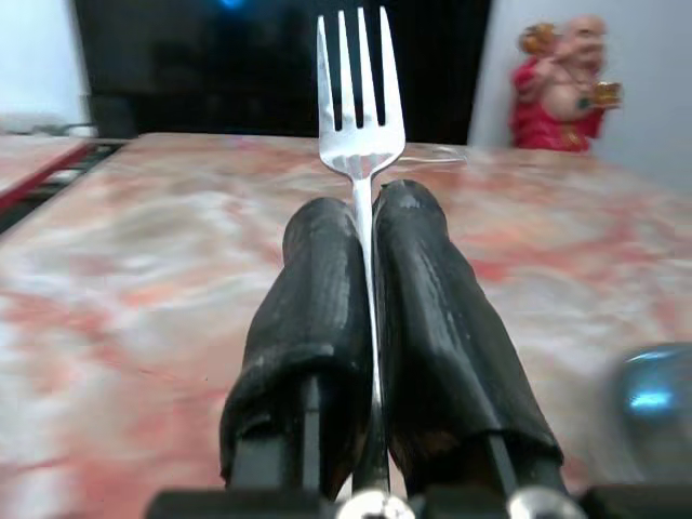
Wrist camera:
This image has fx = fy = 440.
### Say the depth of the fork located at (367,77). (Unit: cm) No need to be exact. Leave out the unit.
12

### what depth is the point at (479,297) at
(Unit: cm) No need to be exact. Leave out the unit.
7

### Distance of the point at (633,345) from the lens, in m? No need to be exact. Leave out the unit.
0.31

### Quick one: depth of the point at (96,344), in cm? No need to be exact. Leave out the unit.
27

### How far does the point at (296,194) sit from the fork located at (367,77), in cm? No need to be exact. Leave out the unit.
43

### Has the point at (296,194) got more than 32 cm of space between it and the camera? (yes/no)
yes

